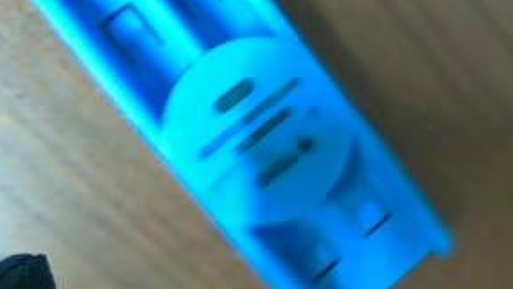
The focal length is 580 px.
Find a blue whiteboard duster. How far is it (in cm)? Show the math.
Location: (160, 11)
Opposite edges: (176, 173), (317, 61)
Size in the image = √((317 - 176)² + (173 - 61)²) = 180 px
Physical size ≈ 5.0 cm
Distance = focal length × physical size / size in the image = 580 × 5.0 / 180 = 16.1 cm
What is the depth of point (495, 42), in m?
0.211
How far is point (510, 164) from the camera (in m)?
0.213
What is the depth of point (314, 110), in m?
0.169
